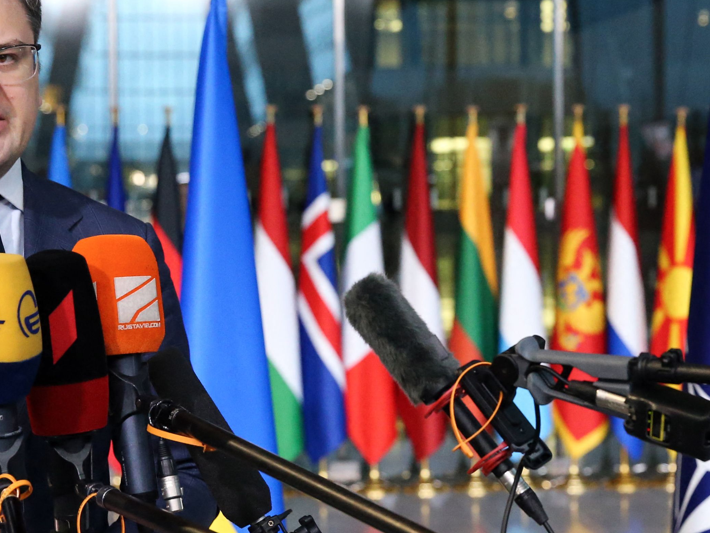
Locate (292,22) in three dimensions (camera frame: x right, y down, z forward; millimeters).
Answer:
(-379, -1495, 8306)

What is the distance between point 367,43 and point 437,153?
2.59ft

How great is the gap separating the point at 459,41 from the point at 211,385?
576cm

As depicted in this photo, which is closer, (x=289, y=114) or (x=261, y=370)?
(x=261, y=370)

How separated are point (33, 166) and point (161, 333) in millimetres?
7442

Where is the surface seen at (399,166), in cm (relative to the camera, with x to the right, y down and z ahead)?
(28, -61, 824)

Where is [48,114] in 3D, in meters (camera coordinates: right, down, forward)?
(-1.82, -0.90, 8.16)

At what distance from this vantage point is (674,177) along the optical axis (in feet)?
24.3

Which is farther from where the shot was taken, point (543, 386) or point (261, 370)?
point (261, 370)

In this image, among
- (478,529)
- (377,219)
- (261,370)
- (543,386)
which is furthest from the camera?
(377,219)

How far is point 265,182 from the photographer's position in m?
7.10

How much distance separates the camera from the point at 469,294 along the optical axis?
7.31 meters

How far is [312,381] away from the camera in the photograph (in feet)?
23.3

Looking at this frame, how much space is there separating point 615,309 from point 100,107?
3284mm

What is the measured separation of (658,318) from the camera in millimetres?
7278

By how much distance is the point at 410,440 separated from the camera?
24.9 ft

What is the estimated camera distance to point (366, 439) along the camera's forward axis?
685 centimetres

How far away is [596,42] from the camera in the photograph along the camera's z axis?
8199mm

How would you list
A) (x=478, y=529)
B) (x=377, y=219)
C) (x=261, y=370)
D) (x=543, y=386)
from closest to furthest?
(x=543, y=386)
(x=261, y=370)
(x=478, y=529)
(x=377, y=219)

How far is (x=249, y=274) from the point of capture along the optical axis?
112 inches

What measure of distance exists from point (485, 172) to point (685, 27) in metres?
1.80

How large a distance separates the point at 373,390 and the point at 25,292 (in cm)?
598

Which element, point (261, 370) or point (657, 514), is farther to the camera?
point (657, 514)
